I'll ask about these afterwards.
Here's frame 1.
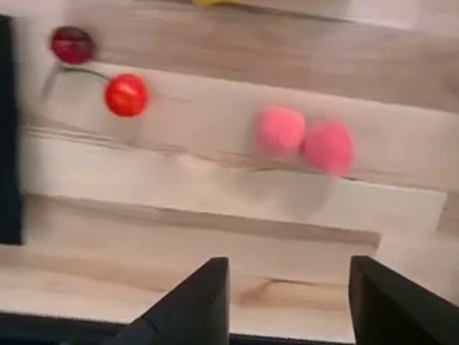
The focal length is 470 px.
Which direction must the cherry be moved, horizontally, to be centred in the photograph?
right

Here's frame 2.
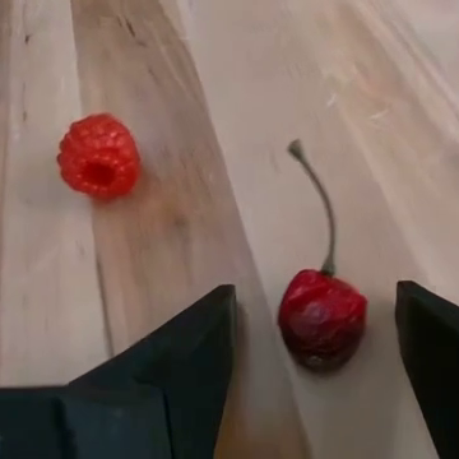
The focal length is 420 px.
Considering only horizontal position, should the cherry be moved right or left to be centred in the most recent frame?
left

